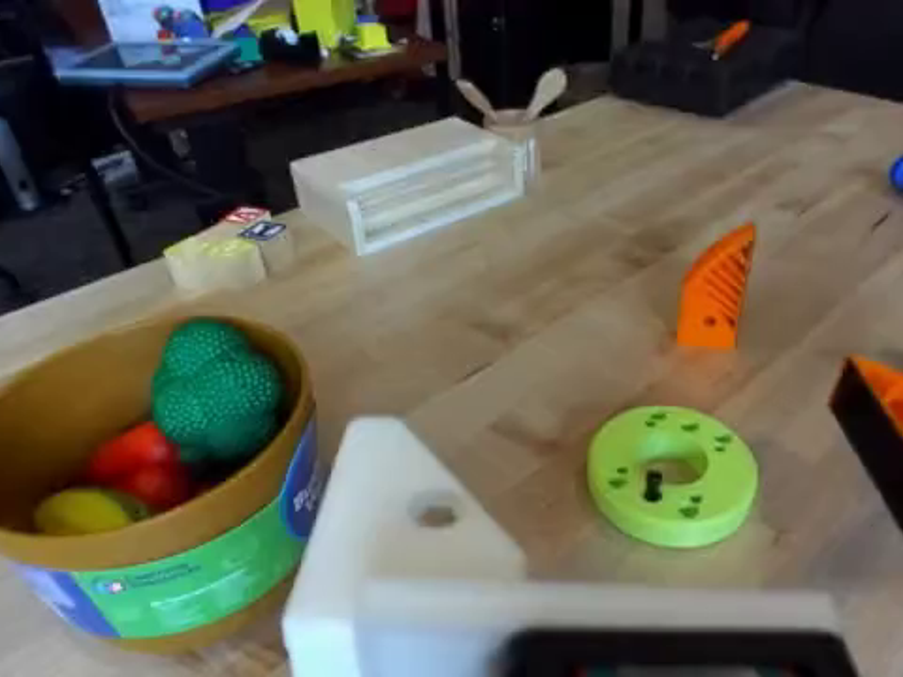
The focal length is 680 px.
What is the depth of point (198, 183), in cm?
149.4
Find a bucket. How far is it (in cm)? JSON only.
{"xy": [157, 583], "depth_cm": 26.8}
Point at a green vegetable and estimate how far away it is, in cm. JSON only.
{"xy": [215, 386], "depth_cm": 31.0}
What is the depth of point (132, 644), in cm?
29.6
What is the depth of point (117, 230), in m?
1.404
